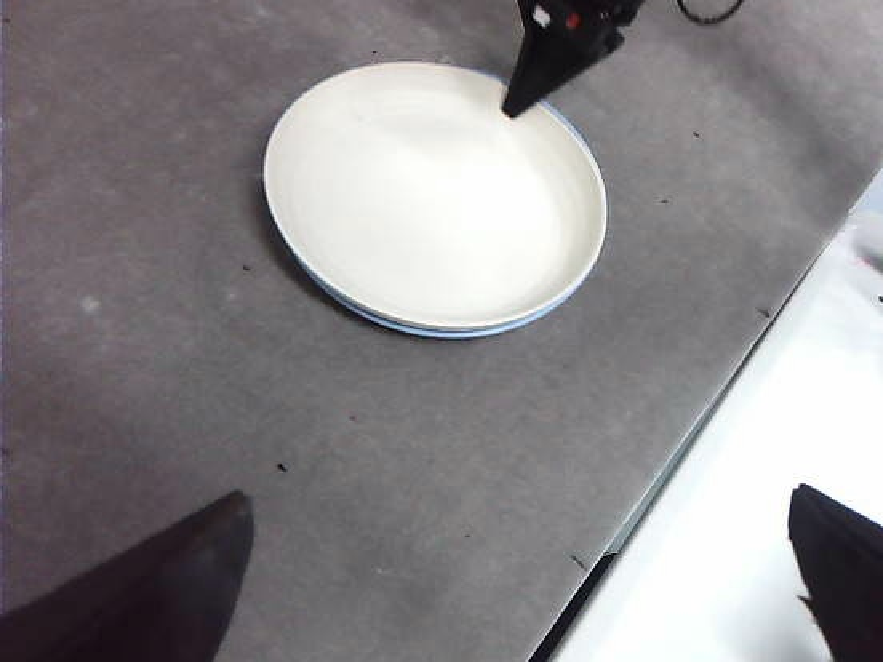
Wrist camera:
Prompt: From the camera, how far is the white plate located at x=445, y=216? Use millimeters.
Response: About 459 millimeters.

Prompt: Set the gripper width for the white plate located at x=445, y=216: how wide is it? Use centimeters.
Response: About 20.5 centimeters.

